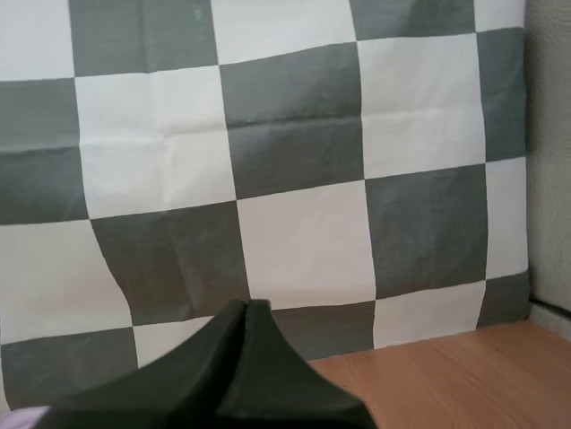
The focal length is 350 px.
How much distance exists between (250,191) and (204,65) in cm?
14.7

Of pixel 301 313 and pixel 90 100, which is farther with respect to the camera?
pixel 301 313

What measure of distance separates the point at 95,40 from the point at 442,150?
0.414 meters

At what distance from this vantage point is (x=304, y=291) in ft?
1.402

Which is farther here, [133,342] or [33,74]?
[133,342]

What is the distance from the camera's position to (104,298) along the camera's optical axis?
16.18 inches

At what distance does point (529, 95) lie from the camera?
43.0cm

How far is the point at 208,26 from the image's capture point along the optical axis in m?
0.390

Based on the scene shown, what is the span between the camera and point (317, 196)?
1.322 feet

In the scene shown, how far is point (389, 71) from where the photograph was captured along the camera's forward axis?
1.297 ft

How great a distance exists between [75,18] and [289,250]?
347 millimetres

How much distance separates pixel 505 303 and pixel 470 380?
14.8cm

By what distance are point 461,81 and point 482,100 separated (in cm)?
3.6

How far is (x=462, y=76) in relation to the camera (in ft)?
1.349

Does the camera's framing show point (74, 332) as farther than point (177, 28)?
Yes

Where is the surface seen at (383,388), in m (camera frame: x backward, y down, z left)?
(-0.392, 0.199, -0.112)

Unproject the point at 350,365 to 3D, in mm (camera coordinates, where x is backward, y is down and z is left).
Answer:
(-440, 193, -84)

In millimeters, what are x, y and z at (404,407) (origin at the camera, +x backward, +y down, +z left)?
(-359, 203, -125)

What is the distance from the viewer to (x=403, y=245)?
430mm

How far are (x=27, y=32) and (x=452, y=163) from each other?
0.496 metres

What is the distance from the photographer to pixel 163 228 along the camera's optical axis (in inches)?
14.81
